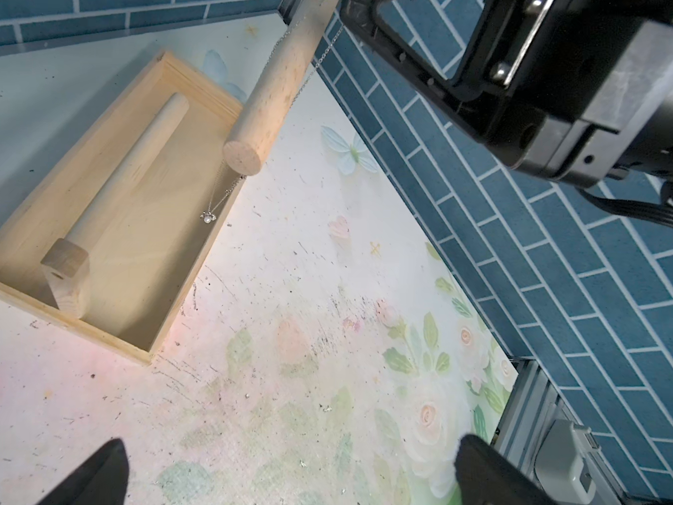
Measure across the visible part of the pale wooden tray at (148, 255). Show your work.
Real size ≈ 29.6 cm
Edges: (53, 322), (189, 65)
Size in the image = √((189 − 53)² + (322 − 65)²) = 291 px
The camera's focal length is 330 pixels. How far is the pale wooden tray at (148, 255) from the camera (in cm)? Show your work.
Distance = focal length × real size / size in the image = 330 × 29.6 / 291 = 33.6 cm
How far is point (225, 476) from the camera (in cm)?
31.9
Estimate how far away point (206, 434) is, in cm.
32.1
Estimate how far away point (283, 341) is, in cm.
38.8
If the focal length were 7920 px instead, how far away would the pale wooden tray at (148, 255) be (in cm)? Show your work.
Distance = focal length × real size / size in the image = 7920 × 29.6 / 291 = 805.6 cm
